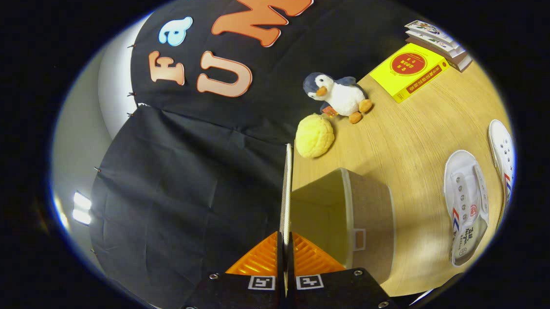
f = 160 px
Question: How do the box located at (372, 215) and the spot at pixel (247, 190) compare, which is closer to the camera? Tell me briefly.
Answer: The box located at (372, 215), it seems.

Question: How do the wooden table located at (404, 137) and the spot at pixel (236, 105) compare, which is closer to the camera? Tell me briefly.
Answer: The wooden table located at (404, 137), it seems.

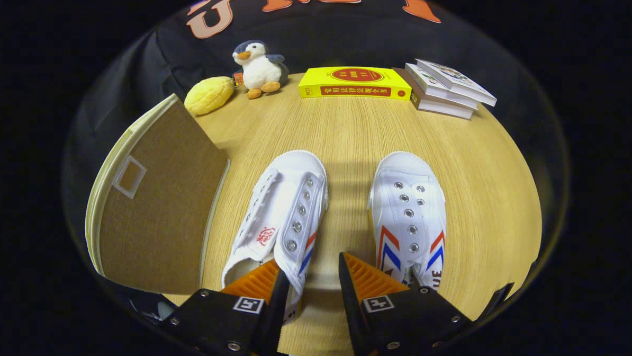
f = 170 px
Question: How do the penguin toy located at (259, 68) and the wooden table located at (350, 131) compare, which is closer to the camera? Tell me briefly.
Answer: The wooden table, it seems.

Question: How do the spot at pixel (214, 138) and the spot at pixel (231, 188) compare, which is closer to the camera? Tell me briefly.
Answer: The spot at pixel (231, 188), it seems.

